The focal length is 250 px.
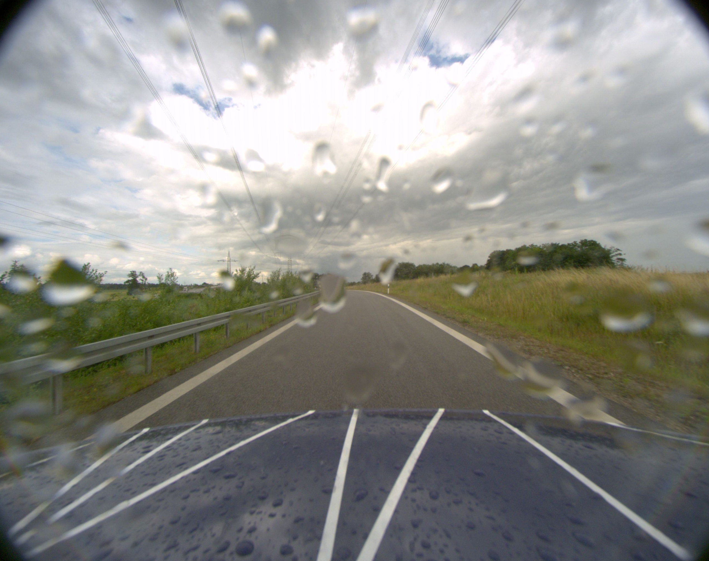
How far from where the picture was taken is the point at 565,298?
995cm

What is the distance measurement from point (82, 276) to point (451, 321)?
12718 millimetres

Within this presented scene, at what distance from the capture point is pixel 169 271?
11.5m

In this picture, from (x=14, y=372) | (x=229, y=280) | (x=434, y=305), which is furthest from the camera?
(x=229, y=280)

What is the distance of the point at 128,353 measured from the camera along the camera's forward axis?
13.7ft

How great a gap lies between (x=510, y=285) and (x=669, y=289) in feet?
26.0

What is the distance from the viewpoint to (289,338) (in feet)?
24.8

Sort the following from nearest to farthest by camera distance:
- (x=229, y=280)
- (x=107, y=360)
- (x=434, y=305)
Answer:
(x=107, y=360)
(x=434, y=305)
(x=229, y=280)

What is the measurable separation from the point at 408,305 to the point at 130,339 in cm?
1272

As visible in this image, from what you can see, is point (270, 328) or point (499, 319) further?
point (499, 319)

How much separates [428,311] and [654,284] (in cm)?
764

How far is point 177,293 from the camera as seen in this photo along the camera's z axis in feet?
37.3

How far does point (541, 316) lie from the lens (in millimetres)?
9631

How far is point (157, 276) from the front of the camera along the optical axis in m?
11.1

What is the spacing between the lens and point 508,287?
16117mm

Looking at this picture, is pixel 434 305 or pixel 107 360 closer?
pixel 107 360

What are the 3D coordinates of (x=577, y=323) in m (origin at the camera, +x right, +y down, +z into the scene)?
(7.35, 1.40, 8.23)

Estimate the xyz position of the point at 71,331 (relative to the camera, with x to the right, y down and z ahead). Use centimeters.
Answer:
(-619, 111, 555)

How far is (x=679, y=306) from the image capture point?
261 inches

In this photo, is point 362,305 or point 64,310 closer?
point 64,310

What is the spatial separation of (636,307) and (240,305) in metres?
15.8

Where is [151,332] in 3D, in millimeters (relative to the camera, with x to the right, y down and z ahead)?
(-5620, 1442, 6987)

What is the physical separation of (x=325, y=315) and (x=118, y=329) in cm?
764
